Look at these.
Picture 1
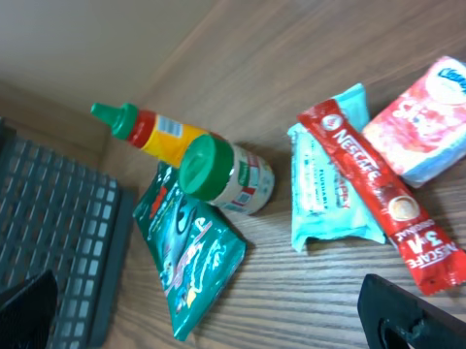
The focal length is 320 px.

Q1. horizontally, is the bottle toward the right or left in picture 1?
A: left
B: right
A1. A

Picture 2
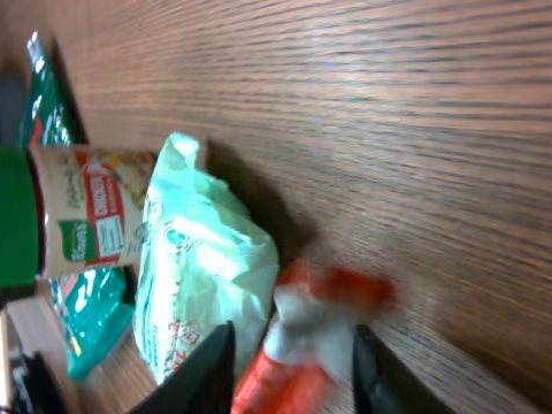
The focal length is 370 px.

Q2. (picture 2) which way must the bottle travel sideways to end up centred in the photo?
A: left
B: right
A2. B

